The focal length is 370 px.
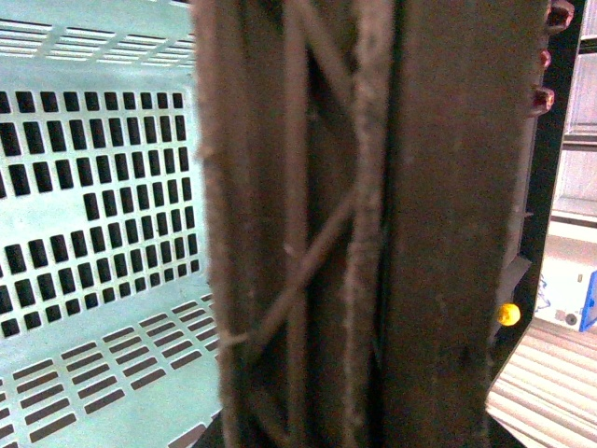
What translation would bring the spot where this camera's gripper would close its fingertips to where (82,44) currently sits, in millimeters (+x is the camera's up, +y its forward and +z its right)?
(123, 103, -128)

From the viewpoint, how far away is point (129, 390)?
248mm

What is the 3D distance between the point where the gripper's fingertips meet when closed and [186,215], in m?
0.263

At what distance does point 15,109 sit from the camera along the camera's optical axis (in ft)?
0.774

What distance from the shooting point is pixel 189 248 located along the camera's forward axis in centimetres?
34.8

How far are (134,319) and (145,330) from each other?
0.017m

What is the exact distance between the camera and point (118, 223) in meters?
0.299

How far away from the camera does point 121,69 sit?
0.267 m

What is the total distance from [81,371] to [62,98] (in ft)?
0.629

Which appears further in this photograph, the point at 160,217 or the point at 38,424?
the point at 160,217

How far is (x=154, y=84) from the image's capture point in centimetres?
29.1

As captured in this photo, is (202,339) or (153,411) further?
(202,339)

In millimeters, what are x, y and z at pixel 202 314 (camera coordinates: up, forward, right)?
(-77, 334, -86)

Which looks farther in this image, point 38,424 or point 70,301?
point 70,301

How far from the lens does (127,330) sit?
0.309 metres

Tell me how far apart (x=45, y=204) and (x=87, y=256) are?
0.050 m

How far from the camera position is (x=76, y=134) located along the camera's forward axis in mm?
264

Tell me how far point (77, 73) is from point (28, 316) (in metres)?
0.176

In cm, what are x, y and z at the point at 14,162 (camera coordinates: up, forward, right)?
(4.3, 24.1, -18.6)

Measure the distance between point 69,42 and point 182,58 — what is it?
76 mm

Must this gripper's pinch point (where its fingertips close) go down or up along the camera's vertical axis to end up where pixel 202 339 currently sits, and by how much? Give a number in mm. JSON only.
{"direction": "down", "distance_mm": 69}

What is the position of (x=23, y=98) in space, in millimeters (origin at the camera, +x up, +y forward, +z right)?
(83, 237, -177)

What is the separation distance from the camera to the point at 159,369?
0.880ft

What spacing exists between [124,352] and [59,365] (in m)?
0.044
